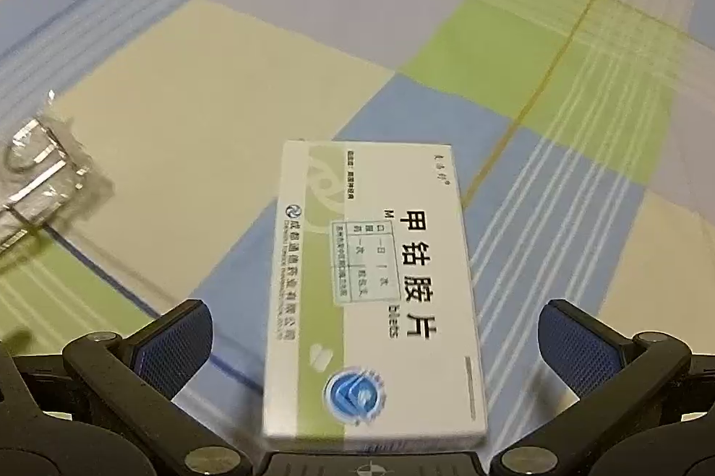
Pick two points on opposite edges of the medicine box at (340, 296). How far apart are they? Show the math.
Real span ≈ 6.7 cm
Opposite edges: (270, 295), (471, 299)
Span in pixels = √((471 - 270)² + (299 - 295)²) = 201 px
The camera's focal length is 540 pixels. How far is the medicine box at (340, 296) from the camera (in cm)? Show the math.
Distance from the camera = focal length · real span / span in pixels = 540 · 6.7 / 201 = 18.0 cm
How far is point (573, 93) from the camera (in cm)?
28.3
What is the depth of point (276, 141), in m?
0.25
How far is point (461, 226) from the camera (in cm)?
19.6
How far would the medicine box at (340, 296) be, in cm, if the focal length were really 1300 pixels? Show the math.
Distance from the camera = focal length · real span / span in pixels = 1300 · 6.7 / 201 = 43.3 cm
